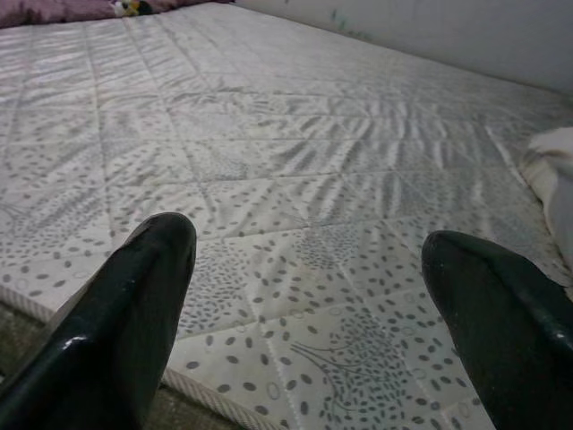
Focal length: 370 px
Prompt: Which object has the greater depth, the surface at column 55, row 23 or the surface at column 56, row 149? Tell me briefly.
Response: Probably the surface at column 55, row 23.

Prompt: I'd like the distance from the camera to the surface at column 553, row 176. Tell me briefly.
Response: Approximately 19.9 inches.

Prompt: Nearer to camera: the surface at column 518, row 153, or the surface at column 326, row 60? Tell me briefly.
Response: The surface at column 518, row 153 sits closer.

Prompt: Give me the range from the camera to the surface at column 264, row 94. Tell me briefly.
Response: Roughly 27.0 inches from the viewpoint.

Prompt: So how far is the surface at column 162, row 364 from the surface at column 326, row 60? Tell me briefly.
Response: Straight line: 39.5 inches.

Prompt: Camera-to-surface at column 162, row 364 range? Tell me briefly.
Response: Depth: 3.2 inches.

